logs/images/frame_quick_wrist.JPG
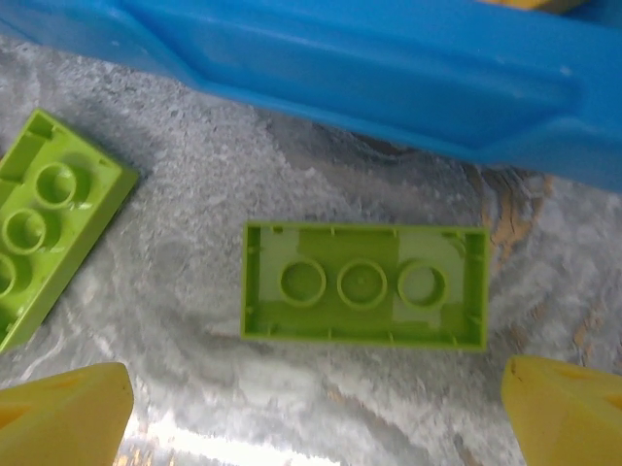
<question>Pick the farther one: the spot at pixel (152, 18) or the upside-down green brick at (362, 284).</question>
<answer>It's the upside-down green brick at (362, 284).</answer>
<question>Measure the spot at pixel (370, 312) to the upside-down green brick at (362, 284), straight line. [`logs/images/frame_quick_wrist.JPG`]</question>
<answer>Just about 0.8 cm.</answer>
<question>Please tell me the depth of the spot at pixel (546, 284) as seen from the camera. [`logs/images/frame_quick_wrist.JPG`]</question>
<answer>Looks like 10.8 cm.</answer>
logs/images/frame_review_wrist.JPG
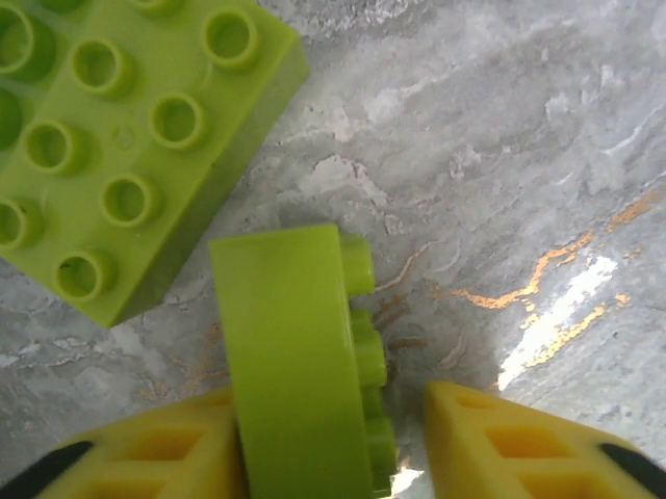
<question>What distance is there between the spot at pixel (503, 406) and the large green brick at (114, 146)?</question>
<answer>I'd say 8.5 cm.</answer>
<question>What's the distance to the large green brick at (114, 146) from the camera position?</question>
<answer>It's roughly 7.2 cm from the lens.</answer>
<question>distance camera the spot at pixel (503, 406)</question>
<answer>It's roughly 7.5 cm from the lens.</answer>
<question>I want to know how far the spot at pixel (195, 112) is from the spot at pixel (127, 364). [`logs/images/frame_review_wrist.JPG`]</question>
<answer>My estimate is 6.3 cm.</answer>
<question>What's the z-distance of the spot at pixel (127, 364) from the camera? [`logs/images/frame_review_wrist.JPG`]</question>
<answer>9.6 cm from the camera.</answer>
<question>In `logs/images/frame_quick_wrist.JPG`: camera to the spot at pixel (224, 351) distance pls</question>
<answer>Its depth is about 11.6 cm.</answer>
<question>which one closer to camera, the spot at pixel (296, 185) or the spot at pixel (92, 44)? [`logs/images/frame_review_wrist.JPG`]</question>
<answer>The spot at pixel (92, 44) sits closer.</answer>
